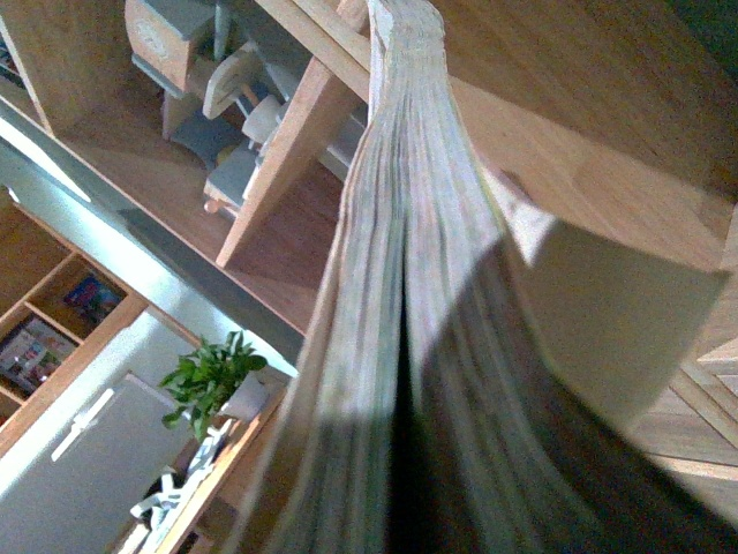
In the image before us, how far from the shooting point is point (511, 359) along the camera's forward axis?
6.4 cm

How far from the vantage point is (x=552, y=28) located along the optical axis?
0.35m

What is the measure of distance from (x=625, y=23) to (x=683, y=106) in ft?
0.30

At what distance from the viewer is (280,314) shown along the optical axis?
34.01 inches

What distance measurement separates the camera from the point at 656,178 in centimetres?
36.7

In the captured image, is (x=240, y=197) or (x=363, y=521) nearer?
(x=363, y=521)

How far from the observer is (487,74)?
30.1cm

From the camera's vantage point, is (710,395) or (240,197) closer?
(710,395)

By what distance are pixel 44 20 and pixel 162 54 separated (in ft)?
0.60

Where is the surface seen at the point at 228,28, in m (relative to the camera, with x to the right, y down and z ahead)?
(-0.143, -0.259, 0.464)

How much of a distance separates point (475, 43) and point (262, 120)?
0.30m

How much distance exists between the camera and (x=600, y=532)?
0.06 meters

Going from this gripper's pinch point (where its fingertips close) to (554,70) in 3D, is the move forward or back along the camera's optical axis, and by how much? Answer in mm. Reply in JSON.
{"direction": "forward", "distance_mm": 235}

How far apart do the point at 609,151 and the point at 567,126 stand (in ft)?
0.14

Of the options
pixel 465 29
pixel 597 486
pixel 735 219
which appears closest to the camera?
pixel 597 486

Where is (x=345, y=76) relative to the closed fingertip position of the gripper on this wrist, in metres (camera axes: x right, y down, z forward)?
(-0.023, -0.156, 0.196)

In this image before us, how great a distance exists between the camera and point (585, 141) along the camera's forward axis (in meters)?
0.33

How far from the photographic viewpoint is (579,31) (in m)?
0.36

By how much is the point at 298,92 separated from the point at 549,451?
0.33 m

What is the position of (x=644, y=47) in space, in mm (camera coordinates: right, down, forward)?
(245, -209, 405)

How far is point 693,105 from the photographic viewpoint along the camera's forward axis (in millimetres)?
424

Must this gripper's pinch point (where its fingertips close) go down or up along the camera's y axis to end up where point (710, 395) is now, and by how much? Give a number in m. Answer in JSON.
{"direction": "down", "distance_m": 0.065}

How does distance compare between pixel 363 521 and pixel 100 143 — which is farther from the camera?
pixel 100 143

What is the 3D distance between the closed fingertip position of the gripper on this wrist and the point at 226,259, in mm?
748

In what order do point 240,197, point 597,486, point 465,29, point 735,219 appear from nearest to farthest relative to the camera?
point 597,486 < point 465,29 < point 735,219 < point 240,197

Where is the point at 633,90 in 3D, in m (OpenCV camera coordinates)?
(0.221, -0.160, 0.380)
